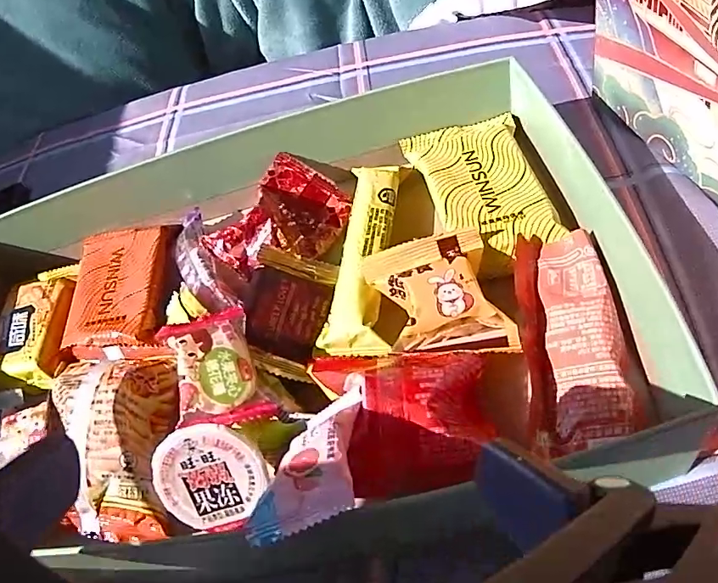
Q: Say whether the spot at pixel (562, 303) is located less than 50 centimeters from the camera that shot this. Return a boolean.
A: true
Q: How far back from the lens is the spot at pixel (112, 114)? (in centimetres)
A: 53.0
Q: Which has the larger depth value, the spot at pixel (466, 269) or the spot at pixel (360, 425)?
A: spot at pixel (466, 269)
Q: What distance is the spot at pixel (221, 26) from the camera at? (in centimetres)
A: 60.9
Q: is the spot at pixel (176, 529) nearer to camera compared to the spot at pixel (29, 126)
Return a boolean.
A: true
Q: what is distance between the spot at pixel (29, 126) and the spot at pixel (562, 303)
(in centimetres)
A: 52.7
